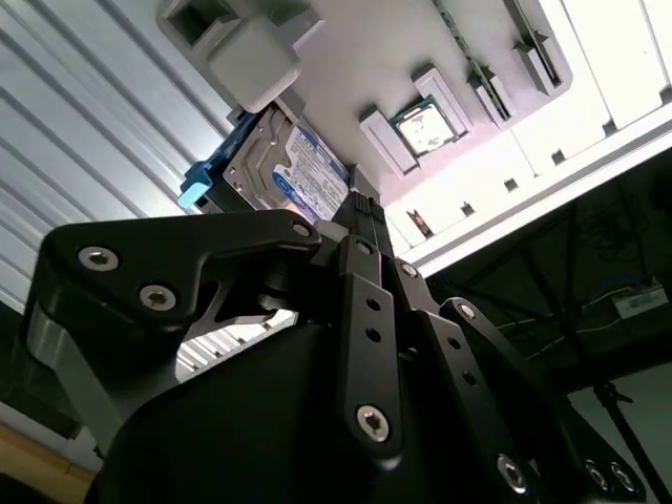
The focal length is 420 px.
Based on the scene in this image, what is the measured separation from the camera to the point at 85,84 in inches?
12.34

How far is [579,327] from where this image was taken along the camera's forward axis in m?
1.454

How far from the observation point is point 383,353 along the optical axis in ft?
0.267

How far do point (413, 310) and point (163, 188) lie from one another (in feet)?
1.020

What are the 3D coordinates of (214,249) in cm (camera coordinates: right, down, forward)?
(-2.6, 0.0, 9.0)

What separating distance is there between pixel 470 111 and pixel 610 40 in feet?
0.327

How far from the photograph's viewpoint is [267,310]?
4.30 inches

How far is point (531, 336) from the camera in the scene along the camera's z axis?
1.446m

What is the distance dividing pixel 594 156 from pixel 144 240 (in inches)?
13.71

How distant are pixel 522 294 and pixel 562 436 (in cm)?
135.9

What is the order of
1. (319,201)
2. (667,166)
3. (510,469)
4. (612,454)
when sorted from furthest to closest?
(667,166) > (319,201) > (612,454) > (510,469)

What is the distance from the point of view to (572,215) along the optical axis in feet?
3.865

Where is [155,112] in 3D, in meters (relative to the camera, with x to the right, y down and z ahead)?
(-0.140, -0.107, 0.323)

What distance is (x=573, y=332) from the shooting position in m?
0.991

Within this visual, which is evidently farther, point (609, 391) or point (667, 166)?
point (667, 166)

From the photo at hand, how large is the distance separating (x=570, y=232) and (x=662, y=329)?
0.637m

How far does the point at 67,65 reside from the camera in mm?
306

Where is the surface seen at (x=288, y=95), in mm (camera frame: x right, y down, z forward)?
(-32, -106, 284)

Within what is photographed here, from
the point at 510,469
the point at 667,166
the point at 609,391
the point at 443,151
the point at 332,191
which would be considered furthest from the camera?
the point at 667,166

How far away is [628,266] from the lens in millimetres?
1298

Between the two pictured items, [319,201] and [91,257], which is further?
[319,201]

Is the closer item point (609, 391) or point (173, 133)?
point (173, 133)

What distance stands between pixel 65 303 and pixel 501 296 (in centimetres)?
140.0
